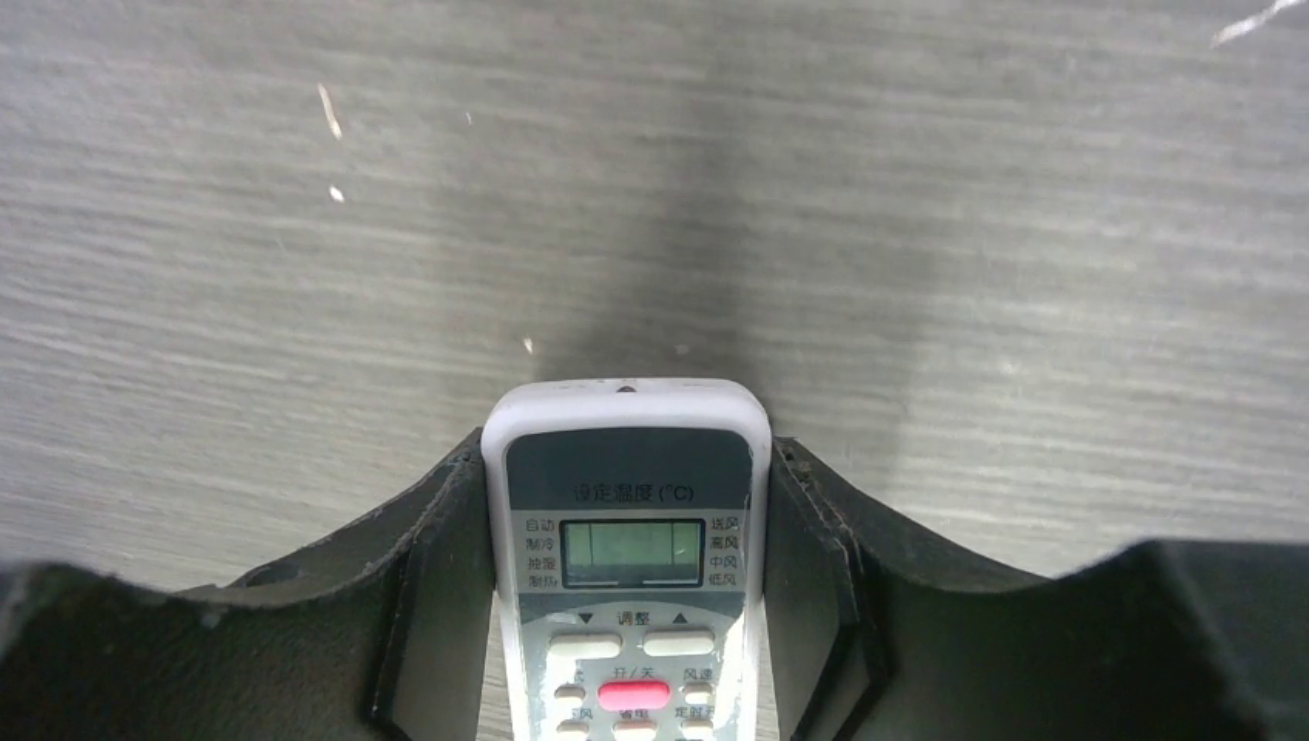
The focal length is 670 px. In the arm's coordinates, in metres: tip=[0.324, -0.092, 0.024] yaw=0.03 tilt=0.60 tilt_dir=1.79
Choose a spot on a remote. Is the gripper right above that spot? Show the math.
Remote: at (627, 510)
Spot straight below the gripper: (640, 454)
Gap right in the picture ≈ 0.002 m
Gap up in the picture ≈ 0.001 m
Picture right, in the arm's axes = (cos(yaw), sin(yaw)) = (cos(0.03), sin(0.03)) = (1.000, 0.030)
Picture up, in the arm's axes = (-sin(yaw), cos(yaw)) = (-0.030, 1.000)
Move = gap right * picture right + gap up * picture up = 0.002 * (1.000, 0.030) + 0.001 * (-0.030, 1.000) = (0.002, 0.001) m
New position = tip + move = (0.324, -0.092) + (0.002, 0.001) = (0.326, -0.091) m
Distance to move = sqrt(0.002^2 + 0.001^2) = 0.002 m
Lined up (within 0.02 m)? 0.002 < 0.02, so yes
